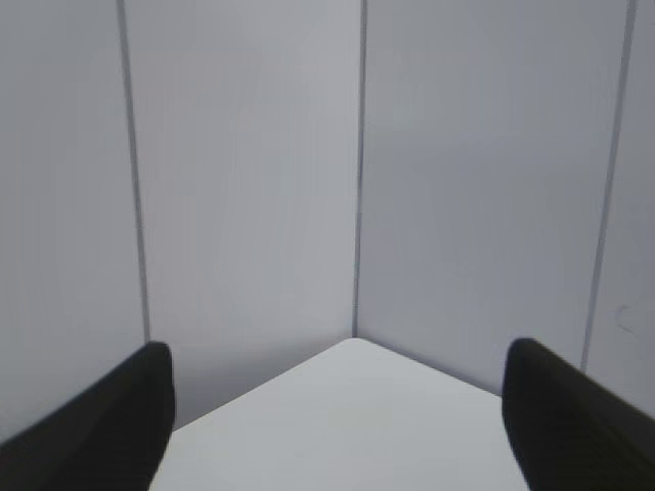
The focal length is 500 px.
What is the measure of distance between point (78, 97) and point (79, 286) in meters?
0.203

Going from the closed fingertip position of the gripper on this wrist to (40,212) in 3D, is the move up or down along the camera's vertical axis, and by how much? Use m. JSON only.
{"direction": "up", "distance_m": 0.052}

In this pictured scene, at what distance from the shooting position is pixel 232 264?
700mm

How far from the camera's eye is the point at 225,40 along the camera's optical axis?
62.6 centimetres

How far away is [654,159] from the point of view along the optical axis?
1.840 ft

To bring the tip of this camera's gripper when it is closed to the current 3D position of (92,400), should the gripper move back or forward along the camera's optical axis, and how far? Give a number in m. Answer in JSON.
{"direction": "back", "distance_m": 0.029}

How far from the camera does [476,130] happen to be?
0.693m

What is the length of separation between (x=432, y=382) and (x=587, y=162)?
0.383 meters

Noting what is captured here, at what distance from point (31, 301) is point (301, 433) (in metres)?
0.351

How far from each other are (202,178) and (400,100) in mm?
325

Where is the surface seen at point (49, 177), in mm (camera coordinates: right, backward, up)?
(-282, -516, 52)

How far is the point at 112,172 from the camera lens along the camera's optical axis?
56.1 cm

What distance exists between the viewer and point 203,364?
2.303 feet

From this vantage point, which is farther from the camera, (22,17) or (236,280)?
(236,280)

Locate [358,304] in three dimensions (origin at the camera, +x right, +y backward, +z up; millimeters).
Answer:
(56, -898, -135)

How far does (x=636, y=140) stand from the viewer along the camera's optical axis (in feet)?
1.867

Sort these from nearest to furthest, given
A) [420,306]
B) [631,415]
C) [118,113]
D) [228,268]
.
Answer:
[631,415] < [118,113] < [228,268] < [420,306]

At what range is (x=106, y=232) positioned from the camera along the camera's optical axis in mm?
570

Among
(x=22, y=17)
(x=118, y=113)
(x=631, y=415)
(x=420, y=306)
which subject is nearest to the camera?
(x=631, y=415)

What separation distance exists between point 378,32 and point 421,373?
1.740 ft

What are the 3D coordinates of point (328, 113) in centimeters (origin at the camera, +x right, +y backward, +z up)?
(0.1, -76.0, 17.5)

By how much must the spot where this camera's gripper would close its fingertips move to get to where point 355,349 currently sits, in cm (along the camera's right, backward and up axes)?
(4.5, -73.5, -16.9)

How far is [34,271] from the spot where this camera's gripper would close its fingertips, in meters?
0.504

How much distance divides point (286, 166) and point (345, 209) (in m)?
0.147

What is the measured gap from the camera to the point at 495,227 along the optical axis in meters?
0.697

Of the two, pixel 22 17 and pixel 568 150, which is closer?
pixel 22 17

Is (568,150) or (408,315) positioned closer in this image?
(568,150)
